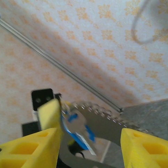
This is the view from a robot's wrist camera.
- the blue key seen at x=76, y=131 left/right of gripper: left
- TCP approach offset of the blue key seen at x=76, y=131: 0.047 m
